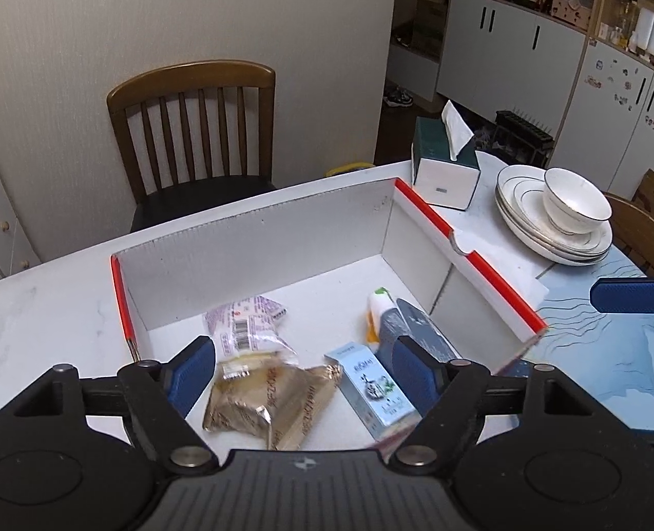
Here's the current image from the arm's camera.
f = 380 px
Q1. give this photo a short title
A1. gripper over an open box

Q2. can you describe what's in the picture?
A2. A black gripper with blue pads reaches toward an open white box with red edges that holds a few packaged items, on a table with stacked dishes, a tissue box and a wooden chair nearby.

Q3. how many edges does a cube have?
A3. A cube has 12 edges.

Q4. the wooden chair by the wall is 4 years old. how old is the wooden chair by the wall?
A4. It's 4 years old.

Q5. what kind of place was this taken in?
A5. It looks like a home dining area, with a table in front and white cabinets in the background.

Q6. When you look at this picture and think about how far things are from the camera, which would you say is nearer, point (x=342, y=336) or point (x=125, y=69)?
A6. point (x=342, y=336)

